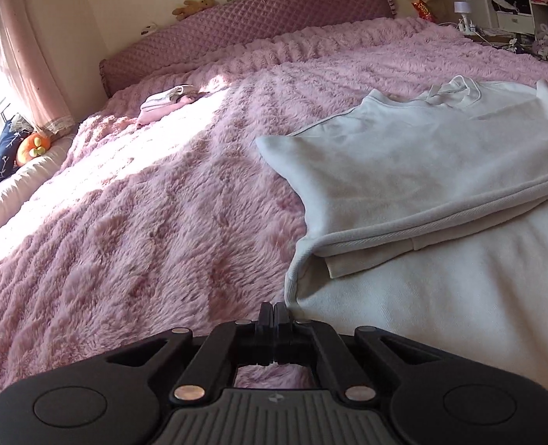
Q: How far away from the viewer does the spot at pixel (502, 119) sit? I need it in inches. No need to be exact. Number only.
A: 10
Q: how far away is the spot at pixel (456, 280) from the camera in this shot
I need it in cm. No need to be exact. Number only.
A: 13
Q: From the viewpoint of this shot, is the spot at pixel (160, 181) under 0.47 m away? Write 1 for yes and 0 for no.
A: 1
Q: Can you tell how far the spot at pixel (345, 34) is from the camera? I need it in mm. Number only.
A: 1281
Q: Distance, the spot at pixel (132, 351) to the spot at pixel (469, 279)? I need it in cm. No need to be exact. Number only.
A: 16
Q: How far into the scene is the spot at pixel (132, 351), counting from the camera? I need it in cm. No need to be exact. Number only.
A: 8
